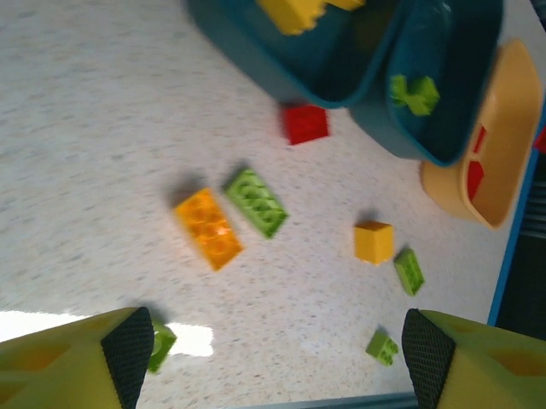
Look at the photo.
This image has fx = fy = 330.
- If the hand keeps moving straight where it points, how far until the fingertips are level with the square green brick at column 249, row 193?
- 19.7 centimetres
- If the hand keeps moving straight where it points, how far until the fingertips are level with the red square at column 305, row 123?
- 23.4 centimetres
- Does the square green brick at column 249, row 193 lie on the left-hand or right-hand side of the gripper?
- left
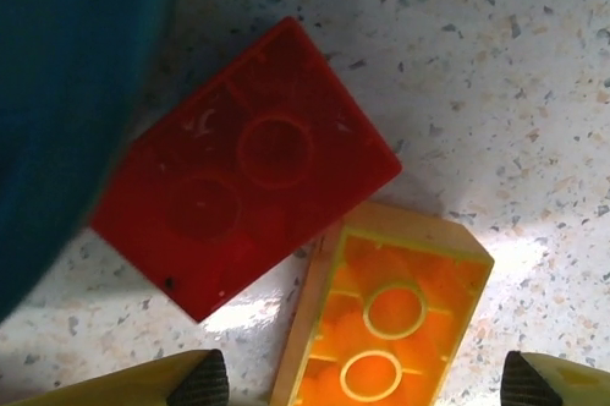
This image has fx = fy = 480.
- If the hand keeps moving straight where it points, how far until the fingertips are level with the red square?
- 0.9 centimetres
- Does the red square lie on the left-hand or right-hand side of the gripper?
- left
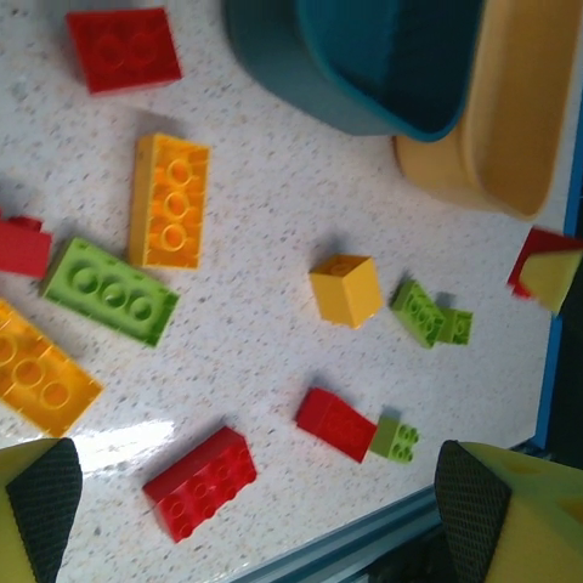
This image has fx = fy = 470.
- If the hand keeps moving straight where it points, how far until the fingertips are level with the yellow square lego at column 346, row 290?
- 20.7 centimetres
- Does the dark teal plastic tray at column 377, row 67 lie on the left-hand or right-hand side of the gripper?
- right
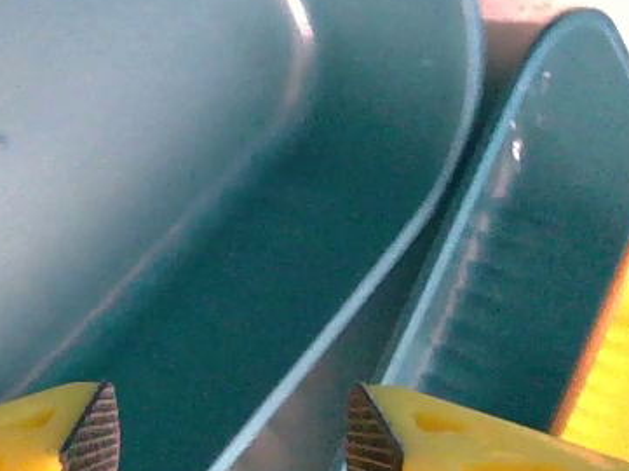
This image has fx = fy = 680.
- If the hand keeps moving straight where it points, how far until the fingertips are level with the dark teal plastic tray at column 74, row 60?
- 11.7 centimetres
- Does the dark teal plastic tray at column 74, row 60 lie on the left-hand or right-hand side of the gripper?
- left
